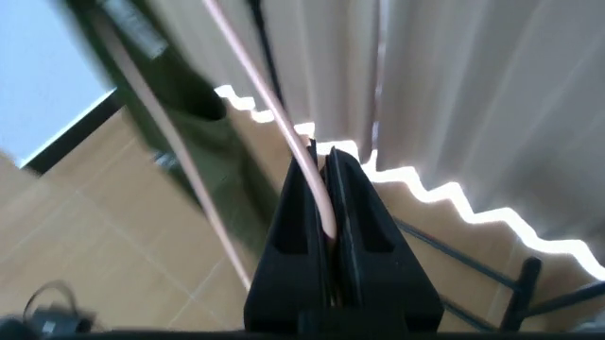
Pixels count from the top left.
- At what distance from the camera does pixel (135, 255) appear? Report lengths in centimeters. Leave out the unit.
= 113.4
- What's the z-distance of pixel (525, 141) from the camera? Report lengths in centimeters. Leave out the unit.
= 74.8
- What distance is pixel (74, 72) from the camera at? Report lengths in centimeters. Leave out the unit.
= 140.1
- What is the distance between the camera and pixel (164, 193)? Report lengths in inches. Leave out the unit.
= 48.6
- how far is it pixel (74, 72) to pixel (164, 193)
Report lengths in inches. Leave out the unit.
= 29.8
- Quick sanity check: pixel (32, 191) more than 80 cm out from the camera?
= Yes
